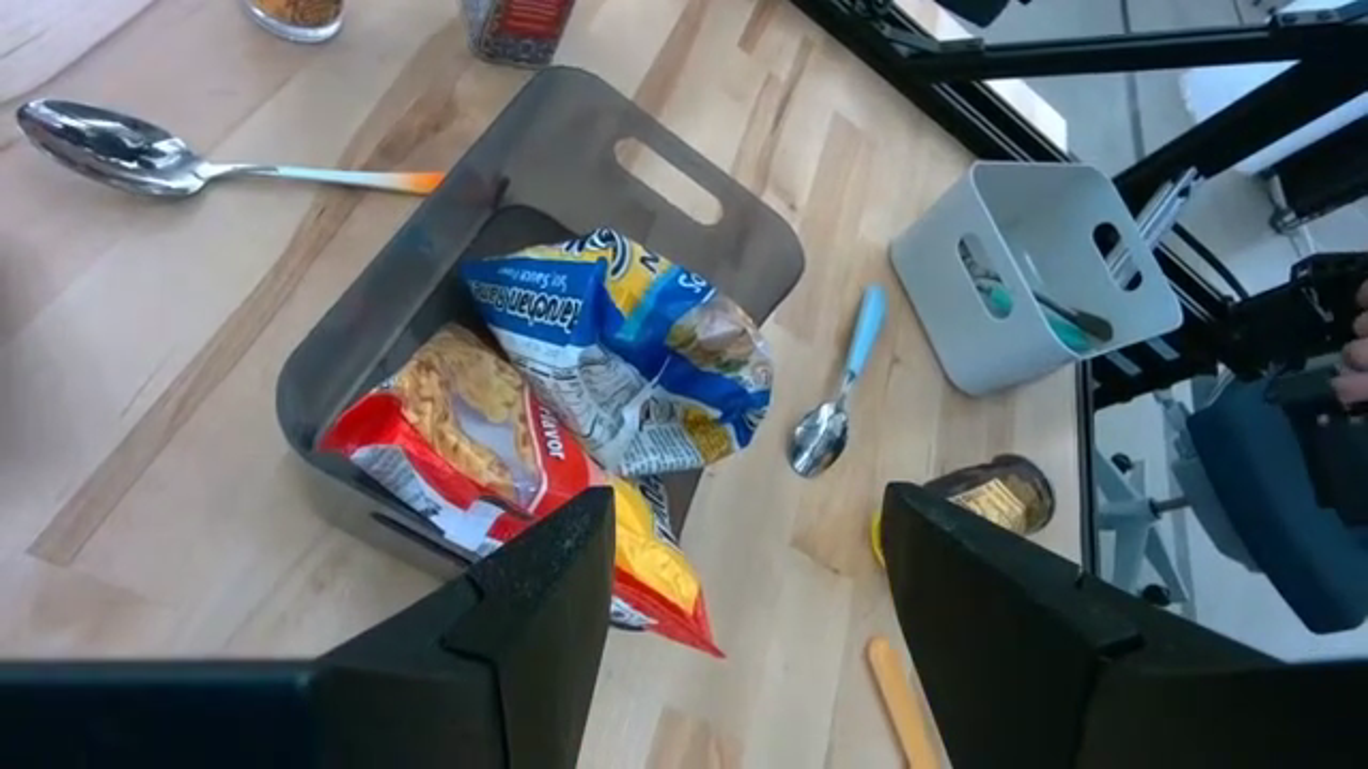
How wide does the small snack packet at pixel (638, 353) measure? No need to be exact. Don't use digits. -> Four inches.
